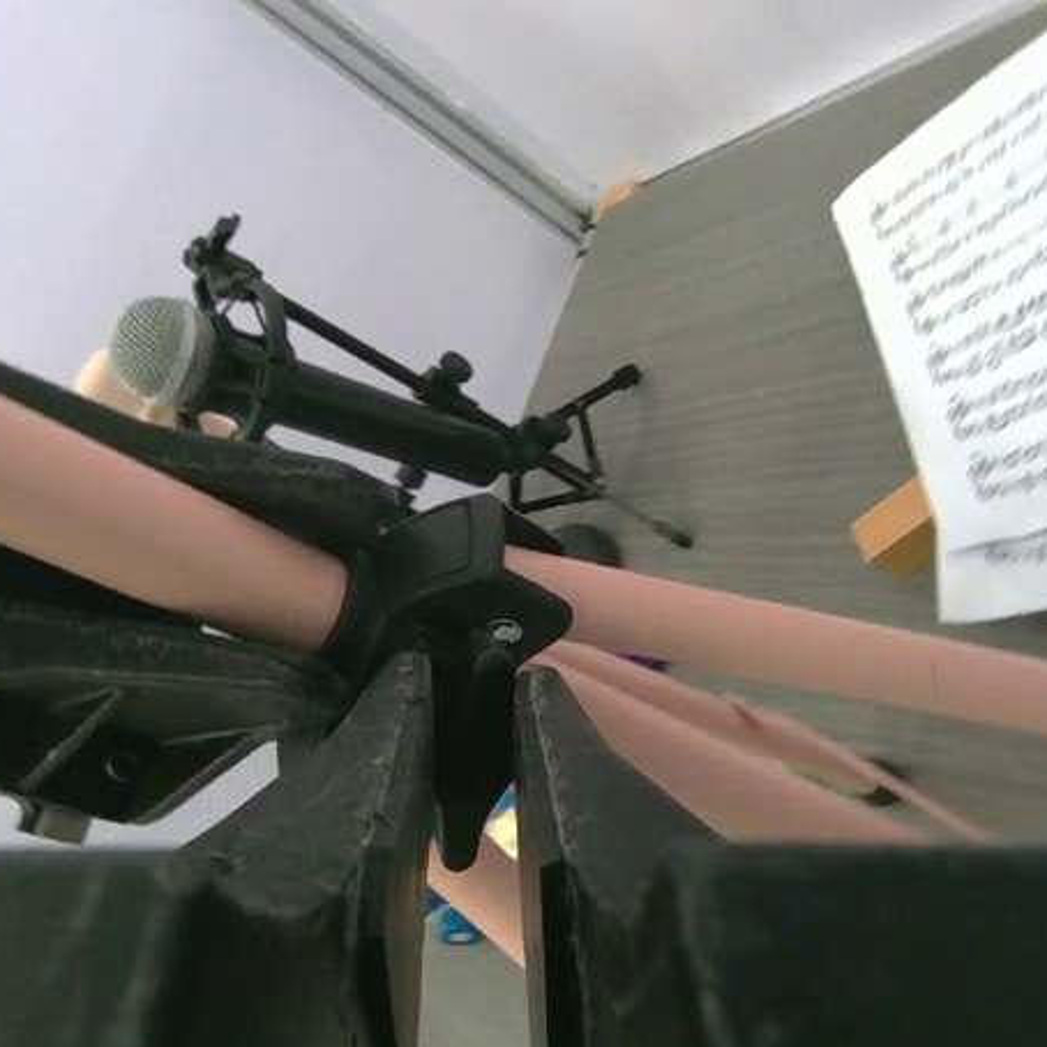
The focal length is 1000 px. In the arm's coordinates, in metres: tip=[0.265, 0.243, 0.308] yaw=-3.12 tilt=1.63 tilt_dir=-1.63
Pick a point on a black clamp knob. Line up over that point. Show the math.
Black clamp knob: at (478, 605)
Spot straight below the gripper: (472, 686)
Error right in the image ≈ 0.008 m
Error up in the image ≈ 0.008 m
Image right, in the arm's axes = (cos(yaw), sin(yaw)) = (cos(-3.12), sin(-3.12)) = (-1.000, -0.022)
Image up, in the arm's axes = (-sin(yaw), cos(yaw)) = (0.022, -1.000)
Move = error right * image right + error up * image up = 0.008 * (-1.000, -0.022) + 0.008 * (0.022, -1.000) = (-0.008, -0.008) m
Goal = tip + move = (0.265, 0.243) + (-0.008, -0.008) = (0.257, 0.235) m
Distance to move = sqrt((-0.008)^2 + (-0.008)^2) = 0.011 m
Lined up to begin with (within 0.02 m)? 0.011 < 0.02, so yes
